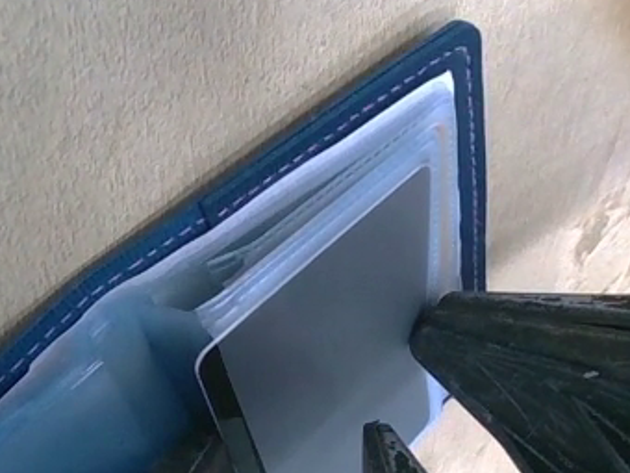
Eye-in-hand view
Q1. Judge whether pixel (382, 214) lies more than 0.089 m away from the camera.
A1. yes

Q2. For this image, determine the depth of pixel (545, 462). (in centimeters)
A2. approximately 15.7 cm

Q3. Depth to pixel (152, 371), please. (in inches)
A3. approximately 5.2 in

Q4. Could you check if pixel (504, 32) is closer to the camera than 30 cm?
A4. yes

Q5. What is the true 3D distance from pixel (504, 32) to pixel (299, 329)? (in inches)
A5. approximately 2.8 in

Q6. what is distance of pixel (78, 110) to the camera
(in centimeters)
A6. approximately 10.5 cm

